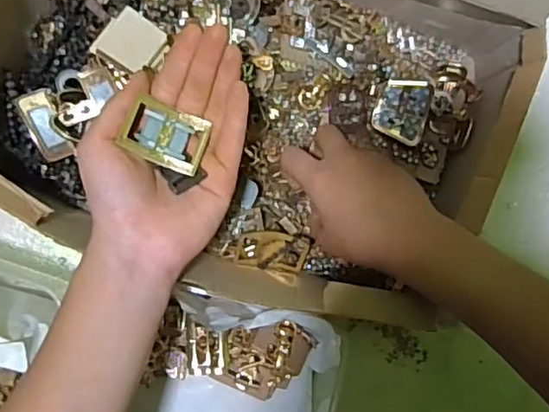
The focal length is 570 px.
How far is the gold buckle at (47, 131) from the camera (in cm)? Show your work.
Endpoints: (31, 92), (59, 161)
Actual size ≈ 4.8 cm
Size in pixels = √((59 - 31)² + (161 - 92)²) = 74 px
Depth = focal length · actual size / size in pixels = 570 · 4.8 / 74 = 37.0 cm
